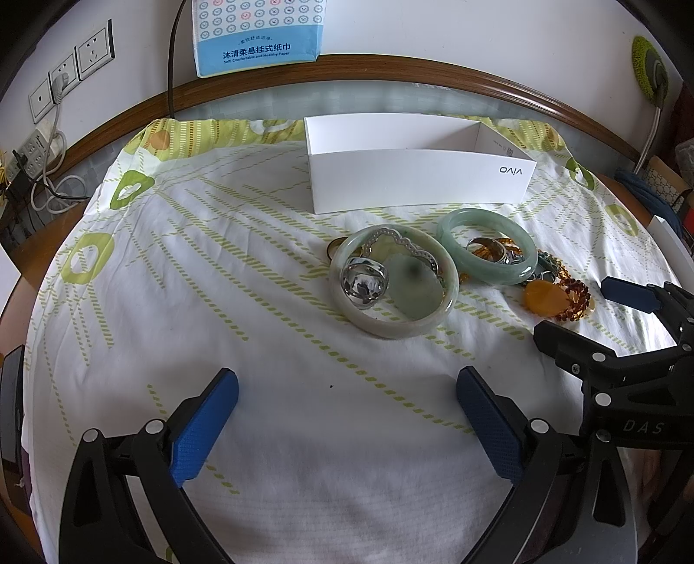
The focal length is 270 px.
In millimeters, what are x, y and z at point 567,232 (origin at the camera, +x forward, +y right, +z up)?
(180, 203, 57)

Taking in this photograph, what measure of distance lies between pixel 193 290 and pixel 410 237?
5.17 inches

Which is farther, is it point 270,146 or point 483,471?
point 270,146

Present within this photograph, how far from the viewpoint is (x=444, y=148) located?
0.782ft

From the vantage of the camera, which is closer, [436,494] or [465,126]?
[436,494]

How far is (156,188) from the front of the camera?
0.215 meters

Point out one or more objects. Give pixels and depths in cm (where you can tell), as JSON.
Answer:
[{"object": "black cable", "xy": [171, 65]}, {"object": "green crocheted disc", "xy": [648, 70]}, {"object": "power strip", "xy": [34, 149]}, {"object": "blue-and-white tissue pack", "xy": [257, 34]}, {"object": "white cloth", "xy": [260, 339], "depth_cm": 12.4}]

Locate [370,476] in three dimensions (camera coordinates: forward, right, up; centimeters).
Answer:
(8.7, 0.9, -7.1)

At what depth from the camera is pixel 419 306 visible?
132 mm

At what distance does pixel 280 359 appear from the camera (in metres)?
0.118

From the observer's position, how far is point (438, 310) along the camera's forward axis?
125mm

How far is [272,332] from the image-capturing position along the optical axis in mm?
127

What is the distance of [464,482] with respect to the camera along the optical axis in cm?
8.1

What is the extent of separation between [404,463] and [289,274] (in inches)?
4.43

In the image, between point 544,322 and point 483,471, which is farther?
point 544,322

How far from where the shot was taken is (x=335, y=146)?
0.226 meters

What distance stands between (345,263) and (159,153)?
31.2 cm

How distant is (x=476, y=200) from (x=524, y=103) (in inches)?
12.44
